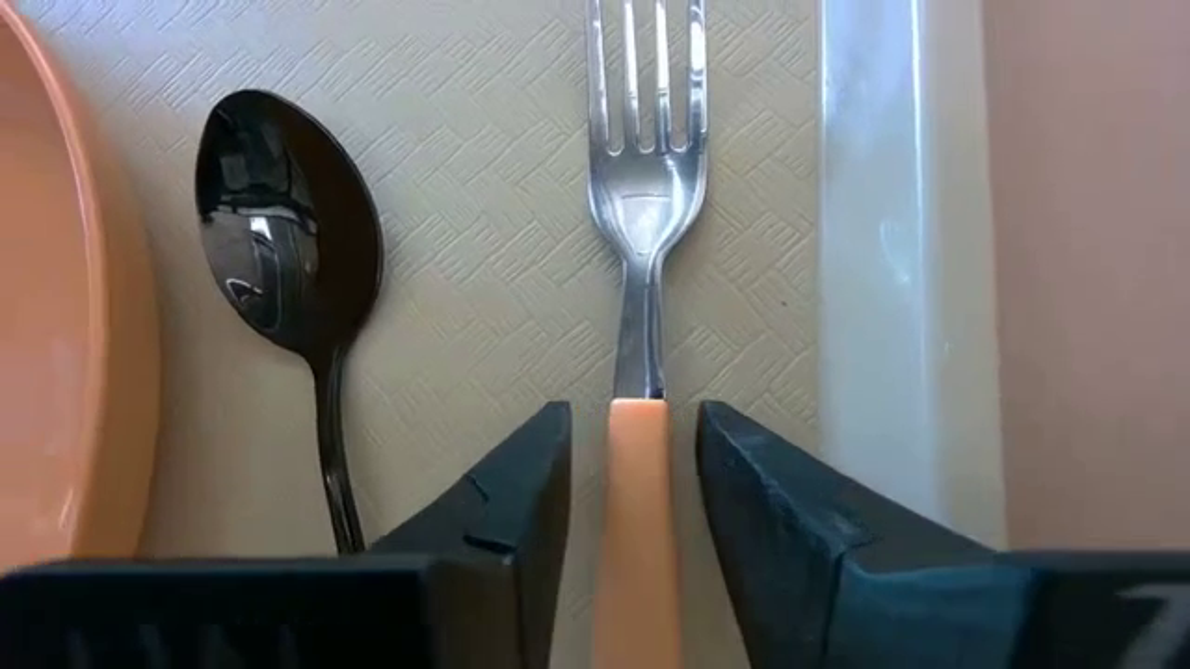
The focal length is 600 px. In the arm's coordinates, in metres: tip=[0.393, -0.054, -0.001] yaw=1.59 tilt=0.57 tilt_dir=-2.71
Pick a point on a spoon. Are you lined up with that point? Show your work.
Spoon: pixel (287, 210)
Spot straight below the gripper: (651, 432)
Offset right in the image: about -0.069 m
Offset up in the image: about 0.042 m
Image right, in the arm's axes = (cos(yaw), sin(yaw)) = (cos(1.59), sin(1.59)) = (-0.019, 1.000)
Image up, in the arm's axes = (-sin(yaw), cos(yaw)) = (-1.000, -0.019)
Move = offset right * image right + offset up * image up = -0.069 * (-0.019, 1.000) + 0.042 * (-1.000, -0.019) = (-0.041, -0.070) m
New position = tip + move = (0.393, -0.054) + (-0.041, -0.070) = (0.352, -0.124) m
Distance to move = sqrt((-0.041)^2 + (-0.070)^2) = 0.081 m
Lined up (within 0.02 m)? 0.081 >= 0.02, so no
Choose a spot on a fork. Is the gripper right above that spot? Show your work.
Fork: pixel (646, 179)
Spot straight below the gripper: (651, 432)
Offset right in the image: about -0.001 m
Offset up in the image: about 0.050 m
Image right, in the arm's axes = (cos(yaw), sin(yaw)) = (cos(1.59), sin(1.59)) = (-0.019, 1.000)
Image up, in the arm's axes = (-sin(yaw), cos(yaw)) = (-1.000, -0.019)
Move = offset right * image right + offset up * image up = -0.001 * (-0.019, 1.000) + 0.050 * (-1.000, -0.019) = (-0.050, -0.002) m
New position = tip + move = (0.393, -0.054) + (-0.050, -0.002) = (0.343, -0.056) m
Distance to move = sqrt((-0.050)^2 + (-0.002)^2) = 0.050 m
Lined up (within 0.02 m)? 0.050 >= 0.02, so no
